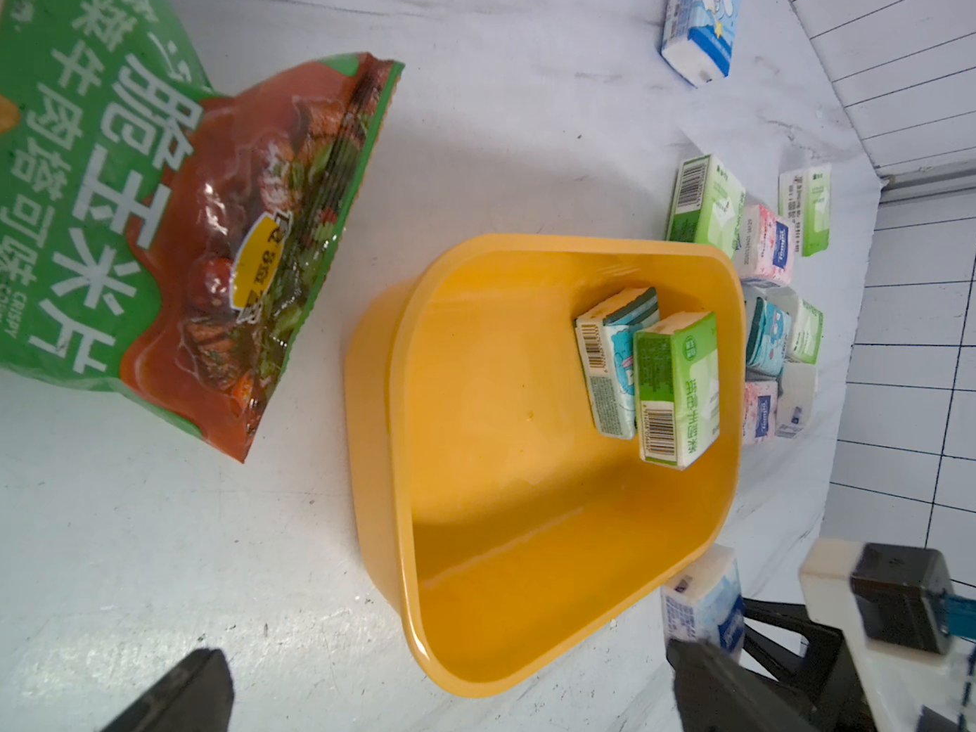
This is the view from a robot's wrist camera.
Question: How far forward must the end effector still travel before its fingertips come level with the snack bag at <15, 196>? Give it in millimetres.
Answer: 49 mm

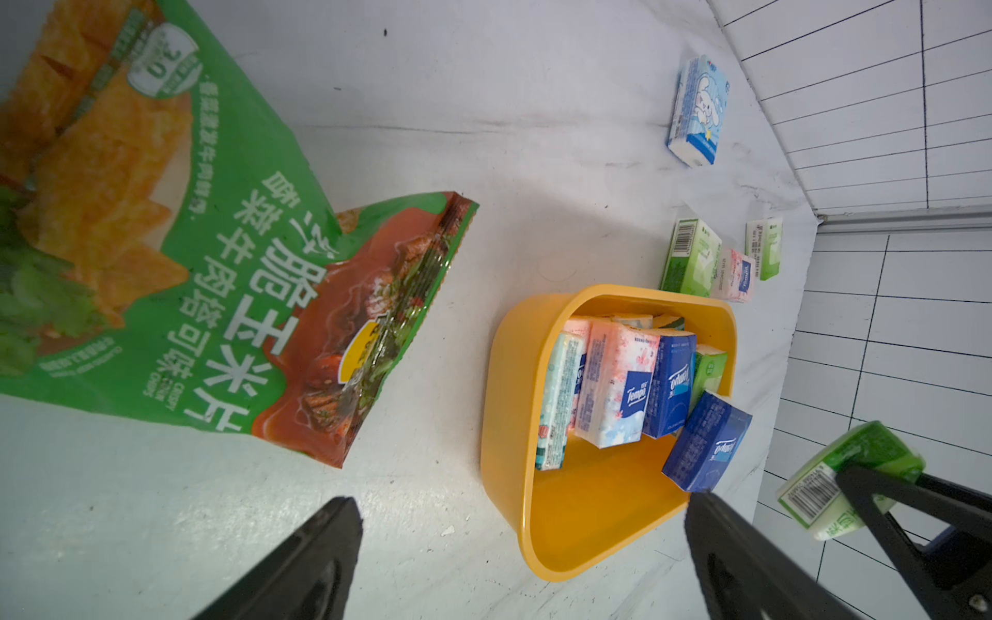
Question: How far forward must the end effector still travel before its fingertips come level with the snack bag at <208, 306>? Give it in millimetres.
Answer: 30 mm

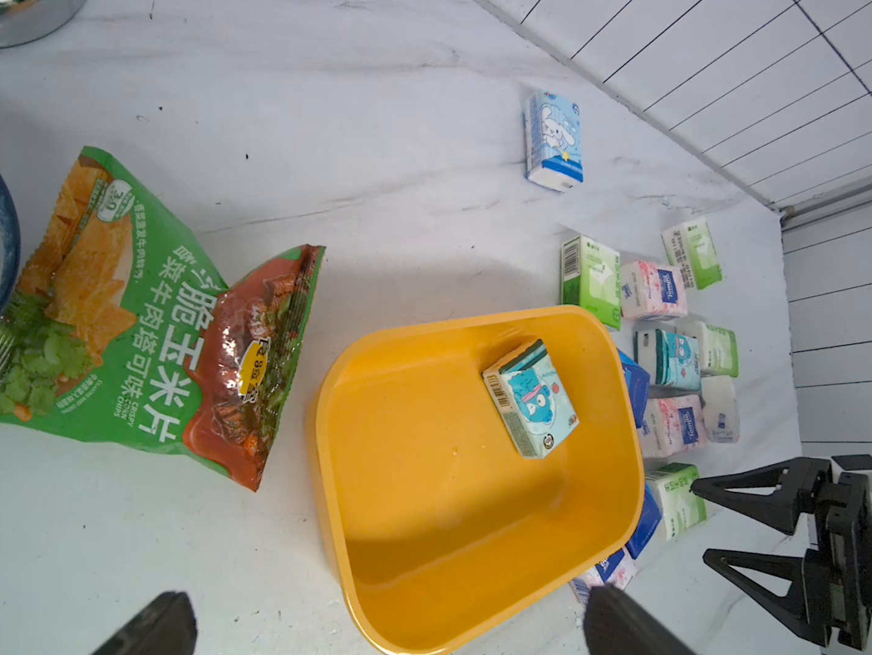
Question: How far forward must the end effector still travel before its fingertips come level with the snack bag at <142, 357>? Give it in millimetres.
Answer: 105 mm

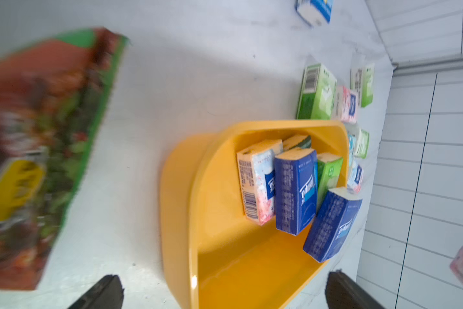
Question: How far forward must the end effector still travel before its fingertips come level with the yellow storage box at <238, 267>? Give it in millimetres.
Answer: 99 mm

